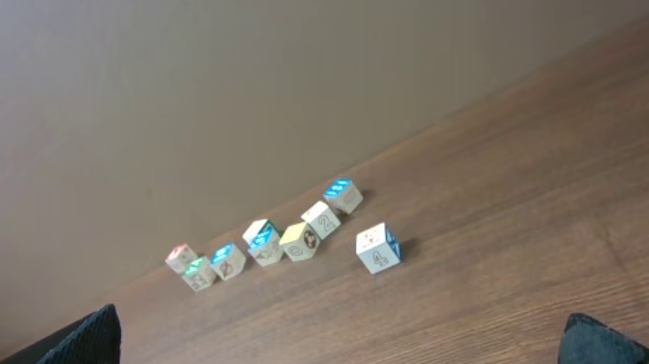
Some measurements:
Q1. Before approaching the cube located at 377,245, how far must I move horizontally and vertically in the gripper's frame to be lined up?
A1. right by 0.031 m, down by 0.161 m

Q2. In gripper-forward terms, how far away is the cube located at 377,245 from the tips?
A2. ~0.271 m

